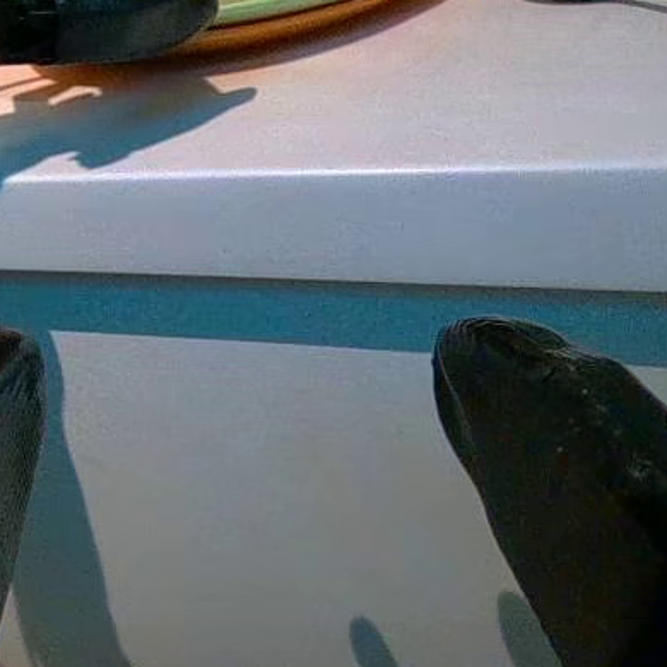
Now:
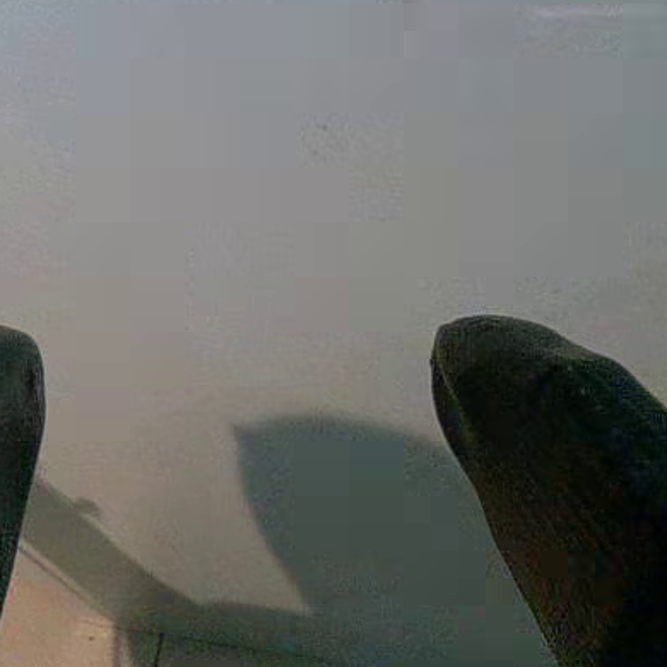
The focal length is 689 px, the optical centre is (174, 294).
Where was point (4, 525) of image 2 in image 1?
on the gripper
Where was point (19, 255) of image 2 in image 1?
[189, 510]
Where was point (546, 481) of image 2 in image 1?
on the gripper
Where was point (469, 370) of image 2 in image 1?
on the gripper
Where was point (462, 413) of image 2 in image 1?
on the gripper
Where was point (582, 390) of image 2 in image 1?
on the gripper
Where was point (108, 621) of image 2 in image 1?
out of view
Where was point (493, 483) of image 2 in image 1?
on the gripper
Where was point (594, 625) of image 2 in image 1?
on the gripper
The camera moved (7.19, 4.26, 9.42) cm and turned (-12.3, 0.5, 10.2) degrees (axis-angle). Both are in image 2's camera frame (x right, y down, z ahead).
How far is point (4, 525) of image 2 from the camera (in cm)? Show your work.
Same point in image 1: it moves with the camera, so can't triangulate
Depth by eye ≈ 8.1 cm
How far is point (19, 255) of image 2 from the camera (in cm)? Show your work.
Same point in image 1: (189, 510)
Lens distortion: small
Without the rotation = (189, 510) rotated by (12.3, -0.5, -10.2) degrees = (206, 351)
Shift in x = 206 - 19 = 187 px
Pixels from centre = 206 - 174 = 32 px
Depth = (focal length · move right - pixels from centre · move ahead) / shift = (689 · 7.19 - 32 · 9.42) / 187 = (4953.91 - 301.44) / 187 = 4652.47 / 187 = 24.9 cm
